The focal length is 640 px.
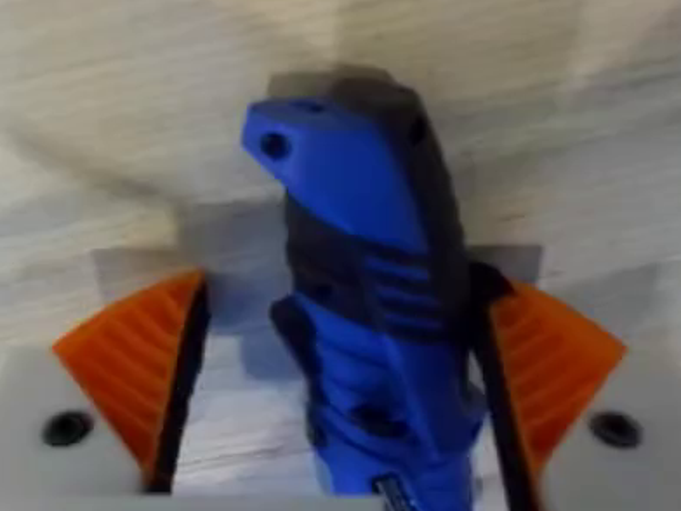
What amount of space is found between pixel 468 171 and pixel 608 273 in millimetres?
62

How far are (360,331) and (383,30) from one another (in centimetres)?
8.0

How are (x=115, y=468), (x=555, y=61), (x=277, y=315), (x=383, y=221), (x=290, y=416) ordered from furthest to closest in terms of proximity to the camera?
(x=290, y=416)
(x=277, y=315)
(x=555, y=61)
(x=383, y=221)
(x=115, y=468)

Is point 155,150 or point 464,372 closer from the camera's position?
point 155,150

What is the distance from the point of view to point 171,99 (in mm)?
169

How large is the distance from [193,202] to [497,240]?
0.094 meters

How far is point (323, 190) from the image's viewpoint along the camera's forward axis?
0.500 feet

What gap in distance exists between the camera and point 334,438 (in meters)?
0.204

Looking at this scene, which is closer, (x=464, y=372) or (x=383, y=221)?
(x=383, y=221)

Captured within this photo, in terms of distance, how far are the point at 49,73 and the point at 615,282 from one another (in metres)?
0.181

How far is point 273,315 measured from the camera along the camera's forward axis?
0.195 m

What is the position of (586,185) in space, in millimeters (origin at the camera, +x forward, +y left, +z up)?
(192, -73, 21)

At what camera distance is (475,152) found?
184 mm

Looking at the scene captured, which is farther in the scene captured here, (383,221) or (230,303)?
(230,303)

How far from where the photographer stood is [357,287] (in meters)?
0.170

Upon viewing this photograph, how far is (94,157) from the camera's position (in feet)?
0.576

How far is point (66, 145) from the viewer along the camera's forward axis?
0.569ft

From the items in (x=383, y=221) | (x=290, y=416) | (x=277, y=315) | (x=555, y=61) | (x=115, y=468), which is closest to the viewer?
(x=115, y=468)

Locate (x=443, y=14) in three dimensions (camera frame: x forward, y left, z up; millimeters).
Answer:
(164, -26, 62)

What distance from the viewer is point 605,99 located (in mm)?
179

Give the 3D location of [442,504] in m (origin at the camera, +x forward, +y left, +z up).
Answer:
(0.211, -0.034, -0.083)

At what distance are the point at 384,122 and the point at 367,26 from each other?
3.5cm

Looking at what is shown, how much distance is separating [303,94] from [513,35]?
0.057m
